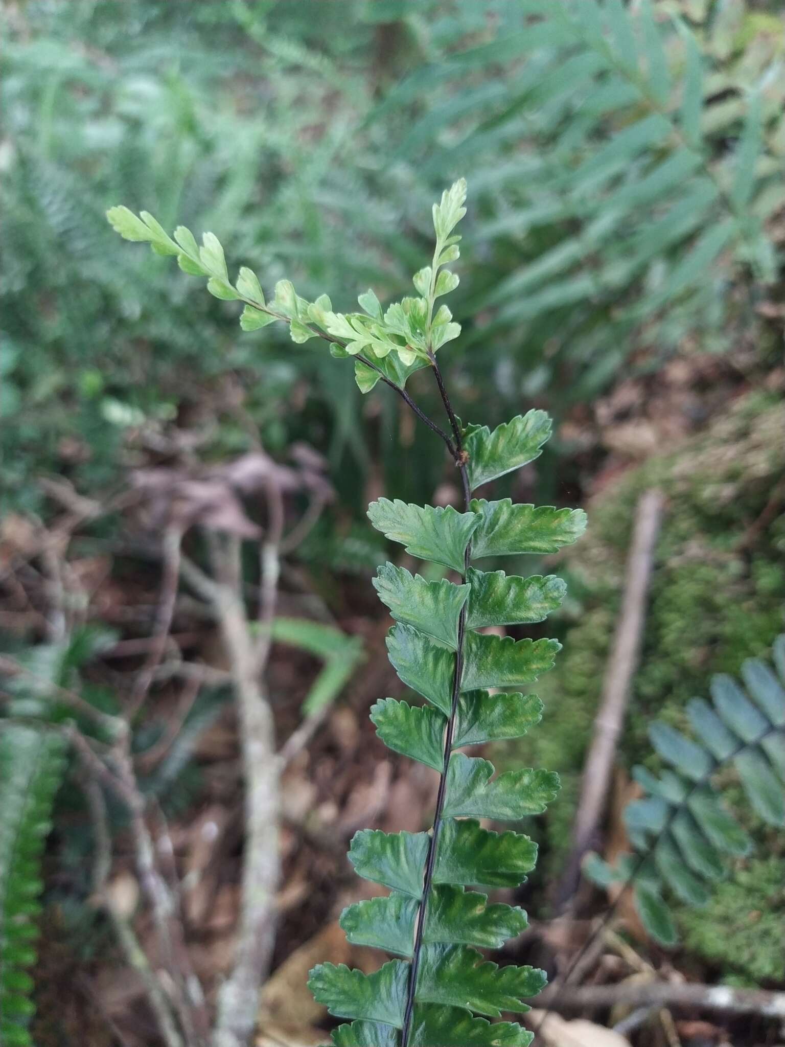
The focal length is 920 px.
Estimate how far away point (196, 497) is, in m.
0.583
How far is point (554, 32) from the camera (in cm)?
48.1
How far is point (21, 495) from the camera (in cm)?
66.3
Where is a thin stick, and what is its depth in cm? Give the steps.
Pixel: (616, 690)
Edges: (562, 907), (656, 492)
Span in pixels = sqrt((656 - 562)^2 + (907 - 492)^2) = 426 px
Actual span ≈ 22.0 cm
Depth = focal length * actual span / span in pixels = 920 * 22.0 / 426 = 47.5 cm
